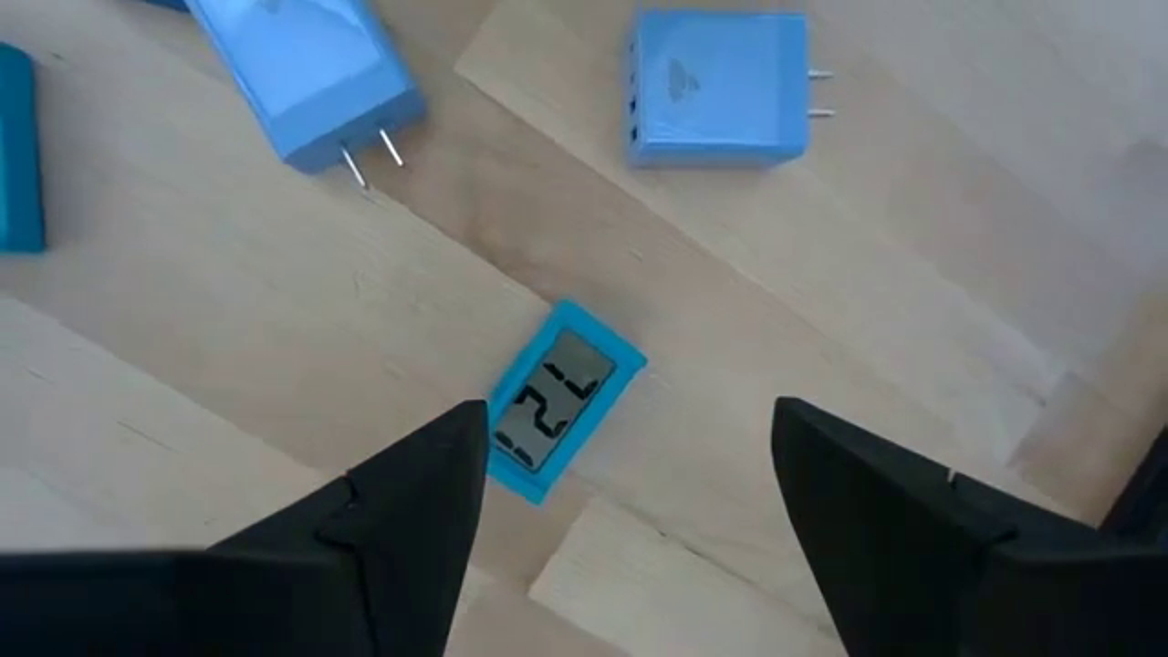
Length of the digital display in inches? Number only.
2.5

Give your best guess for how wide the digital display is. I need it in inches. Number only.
1.4

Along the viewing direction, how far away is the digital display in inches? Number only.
7.8

